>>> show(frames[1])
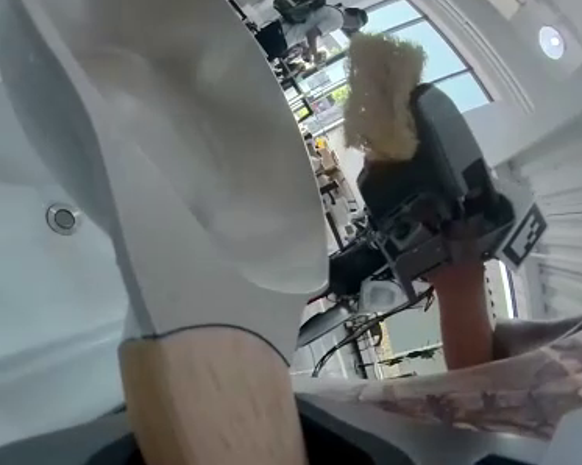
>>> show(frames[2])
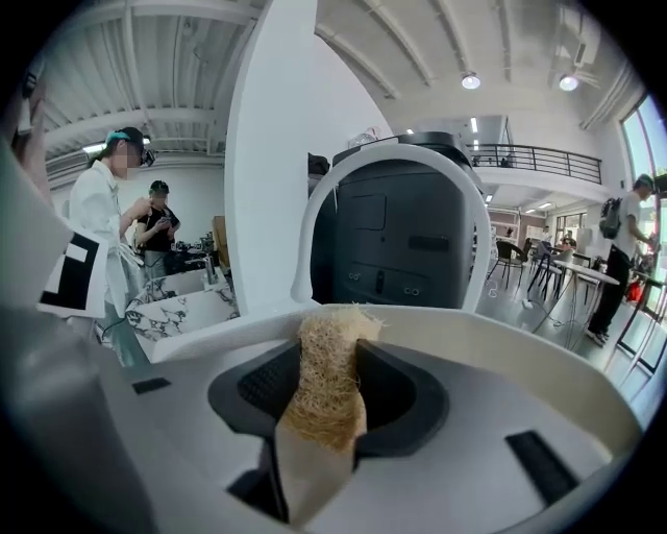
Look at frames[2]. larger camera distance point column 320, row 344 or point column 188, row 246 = point column 188, row 246
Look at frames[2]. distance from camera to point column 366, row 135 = 47.8 cm
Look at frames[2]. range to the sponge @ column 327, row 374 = 9.2 cm
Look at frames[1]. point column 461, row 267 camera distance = 21.1 cm
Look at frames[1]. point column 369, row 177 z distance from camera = 21.7 cm
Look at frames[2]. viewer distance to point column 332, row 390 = 9.1 cm
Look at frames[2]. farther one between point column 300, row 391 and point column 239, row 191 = point column 239, row 191
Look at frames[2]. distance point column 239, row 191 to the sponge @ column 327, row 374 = 44.6 cm
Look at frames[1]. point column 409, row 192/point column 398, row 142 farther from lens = point column 409, row 192
